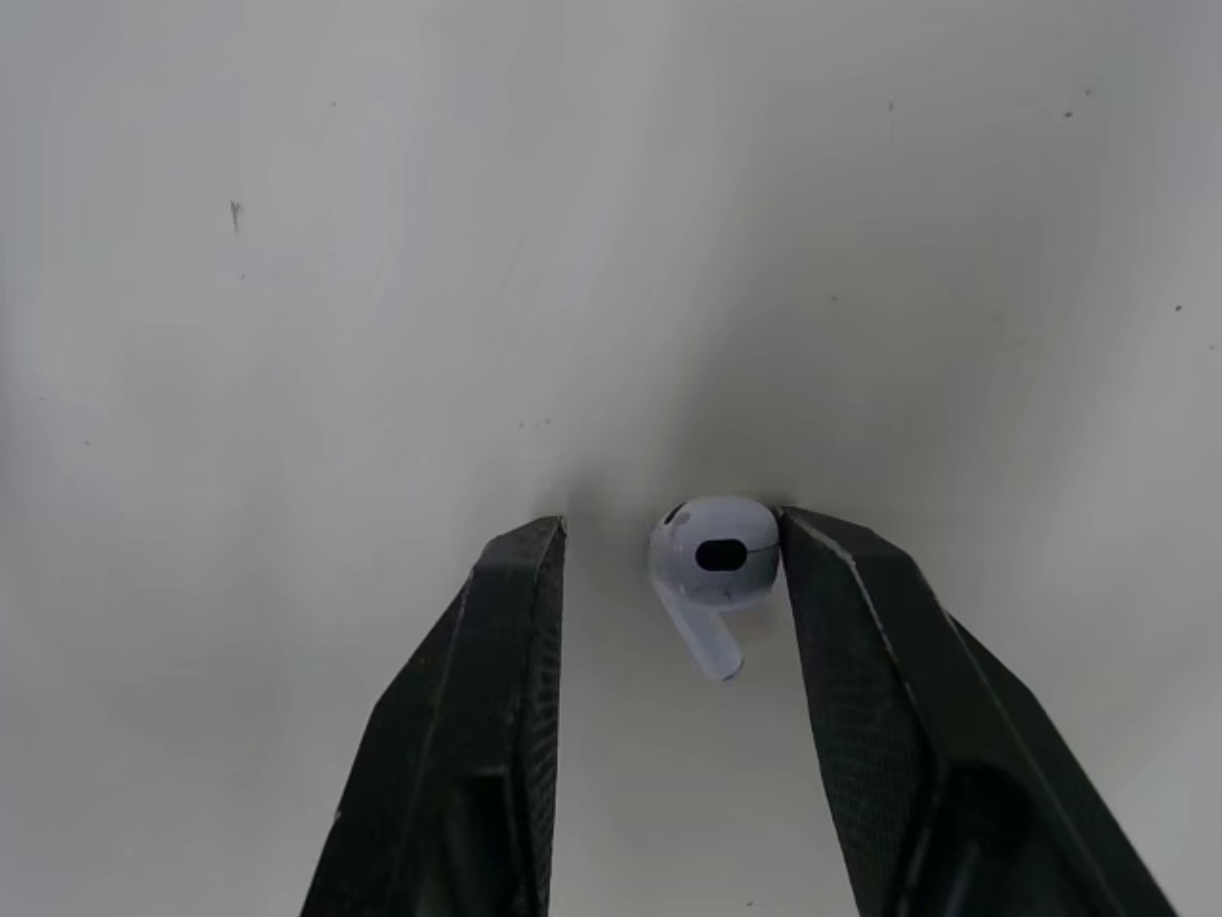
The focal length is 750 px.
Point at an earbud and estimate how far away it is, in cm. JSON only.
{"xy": [716, 556], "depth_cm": 10.5}
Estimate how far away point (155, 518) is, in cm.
11.4
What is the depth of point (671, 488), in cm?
10.5
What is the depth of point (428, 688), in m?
0.07
